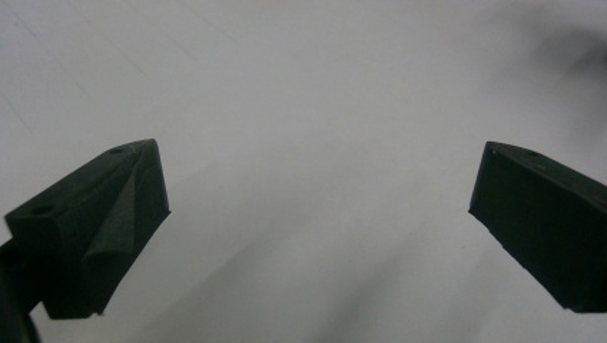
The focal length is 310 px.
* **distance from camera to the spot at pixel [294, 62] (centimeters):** 20.1
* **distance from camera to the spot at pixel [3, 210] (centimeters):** 11.9
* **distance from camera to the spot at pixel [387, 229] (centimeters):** 13.6
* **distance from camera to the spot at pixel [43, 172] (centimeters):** 13.1
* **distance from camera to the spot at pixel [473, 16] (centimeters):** 27.8
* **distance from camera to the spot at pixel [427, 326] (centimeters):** 11.4
